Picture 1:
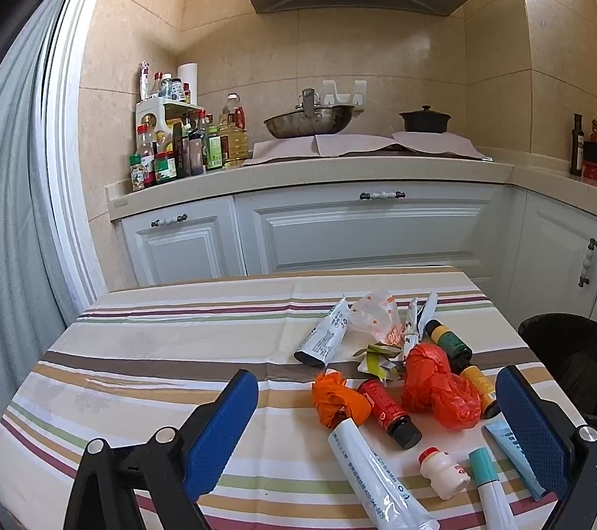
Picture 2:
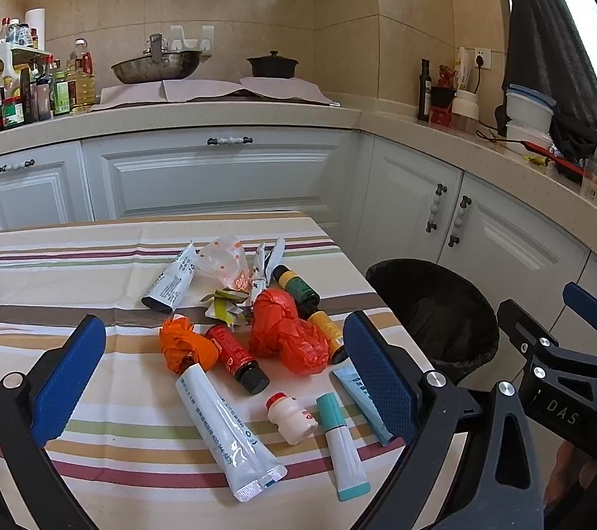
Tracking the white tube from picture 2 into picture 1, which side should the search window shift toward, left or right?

Right

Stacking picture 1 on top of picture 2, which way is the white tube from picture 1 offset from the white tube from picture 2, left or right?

Right

